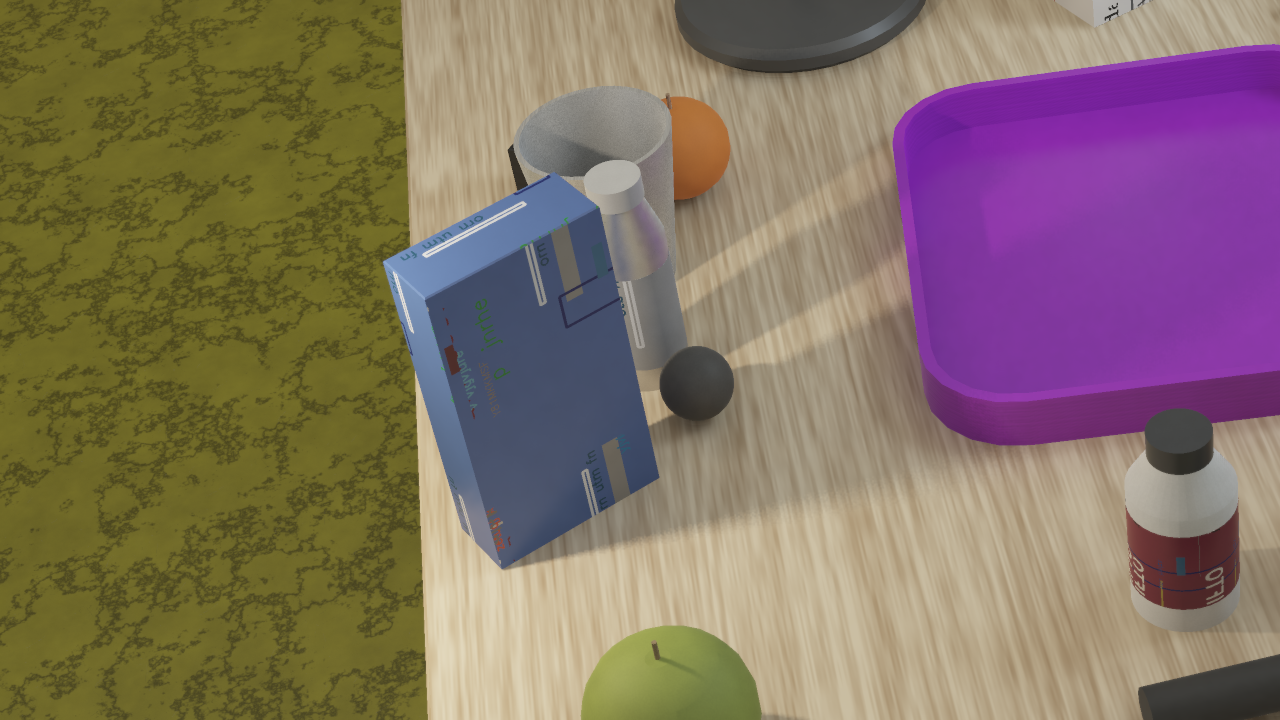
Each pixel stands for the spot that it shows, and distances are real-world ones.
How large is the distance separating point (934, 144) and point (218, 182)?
157.2 cm

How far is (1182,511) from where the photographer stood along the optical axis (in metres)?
1.112

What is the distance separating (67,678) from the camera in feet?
7.579

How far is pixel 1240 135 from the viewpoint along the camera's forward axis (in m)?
1.436

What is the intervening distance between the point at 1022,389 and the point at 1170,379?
85 mm

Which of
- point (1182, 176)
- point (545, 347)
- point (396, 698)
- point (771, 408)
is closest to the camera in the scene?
point (545, 347)

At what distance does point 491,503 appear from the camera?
1240 millimetres

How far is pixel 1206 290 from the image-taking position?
1.337 meters

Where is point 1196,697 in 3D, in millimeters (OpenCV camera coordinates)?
(245, 149, 1097)

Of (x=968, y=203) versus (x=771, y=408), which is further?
(x=968, y=203)

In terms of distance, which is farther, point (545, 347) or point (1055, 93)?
point (1055, 93)

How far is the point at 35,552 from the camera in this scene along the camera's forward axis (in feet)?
8.051

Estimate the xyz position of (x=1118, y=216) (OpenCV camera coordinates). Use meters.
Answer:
(0.269, -0.081, 1.398)

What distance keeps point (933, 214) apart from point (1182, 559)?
0.355 m

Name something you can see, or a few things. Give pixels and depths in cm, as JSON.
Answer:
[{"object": "ball", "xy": [696, 383], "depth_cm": 130.3}, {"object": "box", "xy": [525, 367], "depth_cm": 121.0}]

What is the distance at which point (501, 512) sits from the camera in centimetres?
124.7

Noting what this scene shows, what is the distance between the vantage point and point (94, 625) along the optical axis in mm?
2359

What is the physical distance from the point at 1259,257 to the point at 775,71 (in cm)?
35.4
